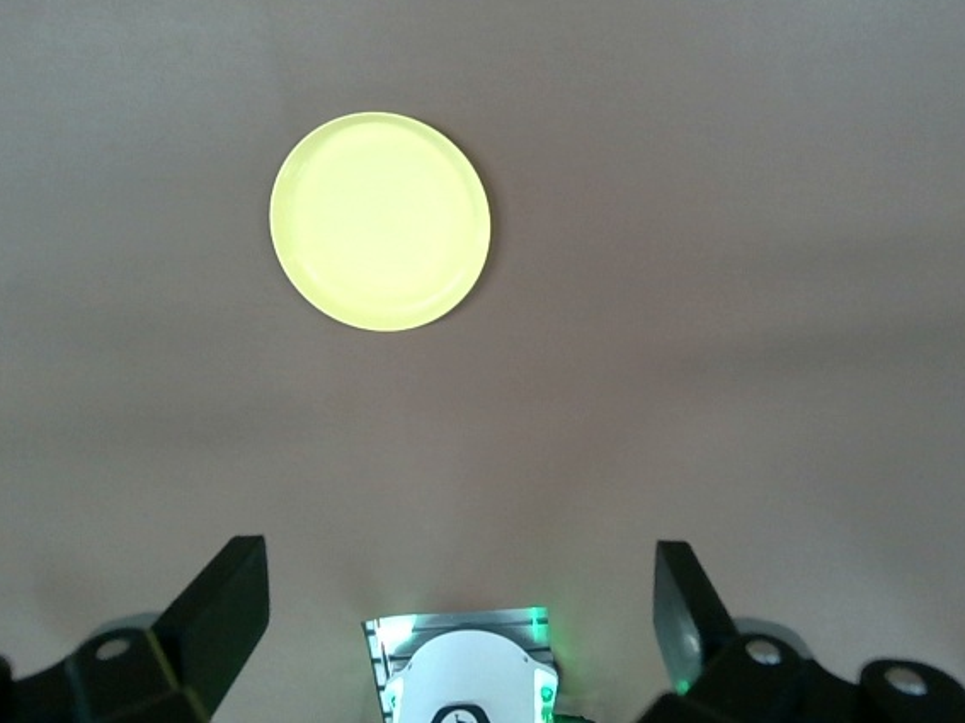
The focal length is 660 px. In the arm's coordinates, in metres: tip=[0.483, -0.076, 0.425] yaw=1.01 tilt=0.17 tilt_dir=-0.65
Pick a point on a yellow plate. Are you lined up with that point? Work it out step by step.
Yellow plate: pixel (380, 222)
Spot straight below the gripper: (500, 247)
Gap right in the picture: about -0.103 m
Gap up in the picture: about 0.024 m
Picture right, in the arm's axes = (cos(yaw), sin(yaw)) = (cos(1.01), sin(1.01)) = (0.532, 0.847)
Picture up, in the arm's axes = (-sin(yaw), cos(yaw)) = (-0.847, 0.532)
Move = gap right * picture right + gap up * picture up = -0.103 * (0.532, 0.847) + 0.024 * (-0.847, 0.532) = (-0.075, -0.074) m
Goal = tip + move = (0.483, -0.076) + (-0.075, -0.074) = (0.408, -0.150) m
Distance to move = sqrt((-0.075)^2 + (-0.074)^2) = 0.105 m
Lined up (within 0.02 m)? 0.105 >= 0.02, so no
